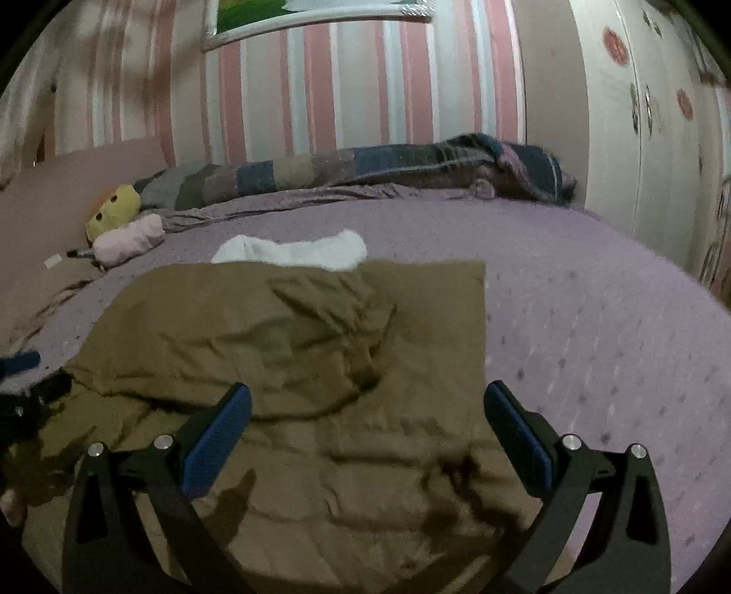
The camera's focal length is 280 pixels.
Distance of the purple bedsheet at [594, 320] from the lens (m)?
0.297m
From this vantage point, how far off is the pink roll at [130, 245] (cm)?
67.5cm
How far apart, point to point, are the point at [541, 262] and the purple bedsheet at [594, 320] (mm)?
195mm
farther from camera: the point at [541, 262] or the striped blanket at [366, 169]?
The striped blanket at [366, 169]
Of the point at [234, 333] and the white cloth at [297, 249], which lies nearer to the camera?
The point at [234, 333]
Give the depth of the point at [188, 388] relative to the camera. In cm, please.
17.6cm
